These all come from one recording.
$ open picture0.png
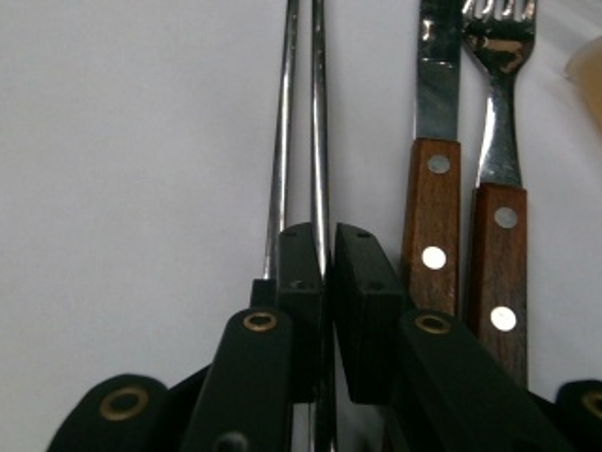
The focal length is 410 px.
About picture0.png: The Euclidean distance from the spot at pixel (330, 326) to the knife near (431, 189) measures 2 inches.
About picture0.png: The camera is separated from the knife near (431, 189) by 4 inches.
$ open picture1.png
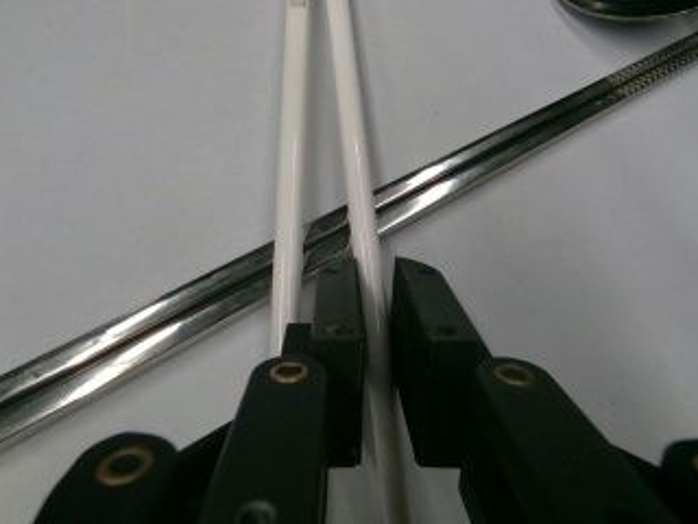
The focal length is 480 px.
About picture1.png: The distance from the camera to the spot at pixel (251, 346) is 4 inches.
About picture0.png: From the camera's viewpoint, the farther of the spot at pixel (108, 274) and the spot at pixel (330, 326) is the spot at pixel (108, 274).
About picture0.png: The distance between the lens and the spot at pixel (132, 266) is 5 inches.
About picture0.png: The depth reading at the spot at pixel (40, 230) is 5 inches.
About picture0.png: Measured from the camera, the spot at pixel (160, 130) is 5 inches away.
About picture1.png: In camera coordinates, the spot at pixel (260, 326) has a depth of 4 inches.
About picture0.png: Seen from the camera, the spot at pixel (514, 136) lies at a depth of 5 inches.
